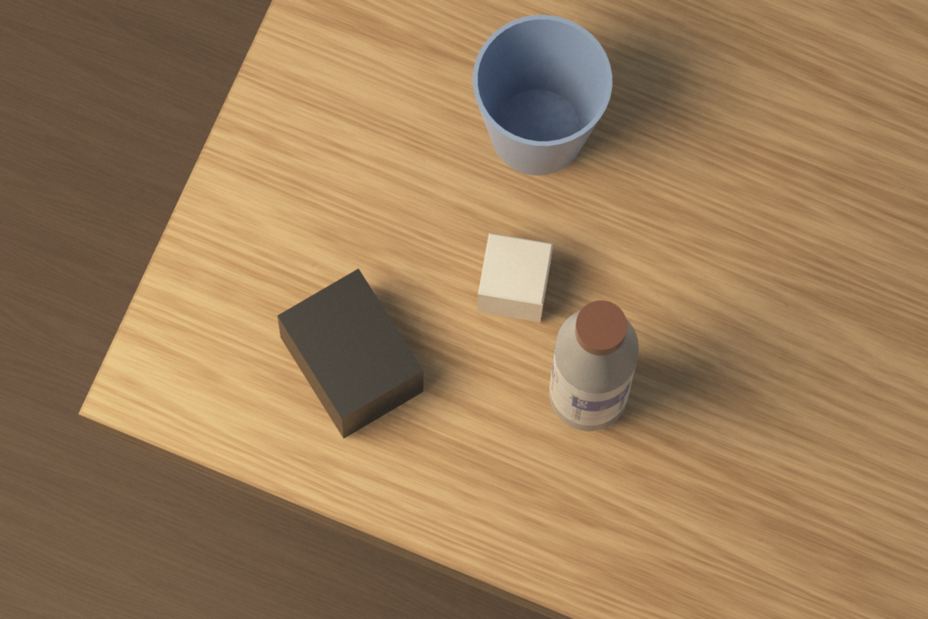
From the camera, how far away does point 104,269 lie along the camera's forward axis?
2775 mm

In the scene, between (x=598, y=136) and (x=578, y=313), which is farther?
(x=598, y=136)

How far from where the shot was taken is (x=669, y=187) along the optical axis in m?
2.09

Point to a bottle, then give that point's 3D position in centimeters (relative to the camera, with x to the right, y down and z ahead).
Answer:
(593, 367), at (7.6, 3.4, 192.2)

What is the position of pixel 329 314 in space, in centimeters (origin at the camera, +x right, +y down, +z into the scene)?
(-8.3, 0.3, 200.8)

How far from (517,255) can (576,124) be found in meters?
0.11

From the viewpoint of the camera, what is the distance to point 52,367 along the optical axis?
2.75 m

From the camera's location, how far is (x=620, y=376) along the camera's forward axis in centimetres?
193.6

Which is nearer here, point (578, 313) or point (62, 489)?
point (578, 313)

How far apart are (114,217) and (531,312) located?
82.6 centimetres

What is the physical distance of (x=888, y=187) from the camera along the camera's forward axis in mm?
2089

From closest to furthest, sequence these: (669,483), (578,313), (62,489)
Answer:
(578,313) < (669,483) < (62,489)

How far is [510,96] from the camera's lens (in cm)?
209.5

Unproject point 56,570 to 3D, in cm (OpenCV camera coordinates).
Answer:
(-33.8, 21.6, 270.0)

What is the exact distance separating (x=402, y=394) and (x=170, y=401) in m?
0.15

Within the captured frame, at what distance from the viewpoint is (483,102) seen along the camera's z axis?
203.3 cm

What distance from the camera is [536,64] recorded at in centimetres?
207.0

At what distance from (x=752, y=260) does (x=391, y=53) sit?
27.0 centimetres

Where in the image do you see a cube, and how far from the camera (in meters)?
(514, 277), 2.025 meters
